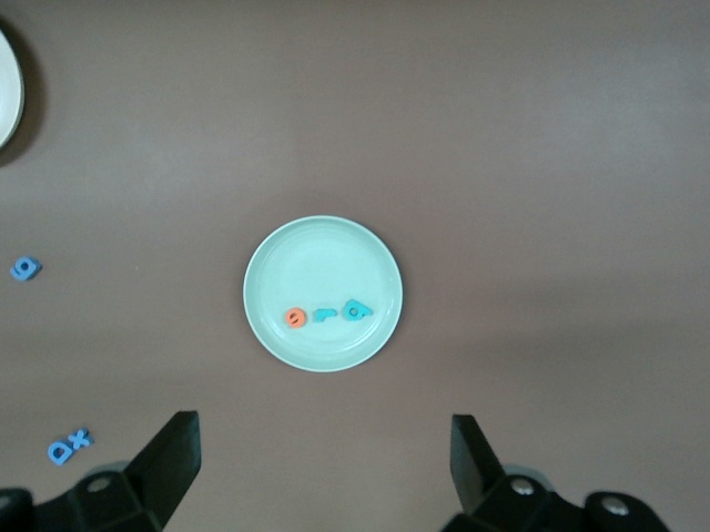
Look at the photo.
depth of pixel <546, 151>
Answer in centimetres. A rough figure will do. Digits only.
53
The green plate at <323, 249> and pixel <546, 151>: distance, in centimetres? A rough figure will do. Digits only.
30
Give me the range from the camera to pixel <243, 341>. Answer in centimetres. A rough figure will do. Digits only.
57
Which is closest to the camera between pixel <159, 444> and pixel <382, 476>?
pixel <159, 444>
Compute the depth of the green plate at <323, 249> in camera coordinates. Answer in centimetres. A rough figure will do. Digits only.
54
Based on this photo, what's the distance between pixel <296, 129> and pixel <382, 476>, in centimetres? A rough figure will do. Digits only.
48
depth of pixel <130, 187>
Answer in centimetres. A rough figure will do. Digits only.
55
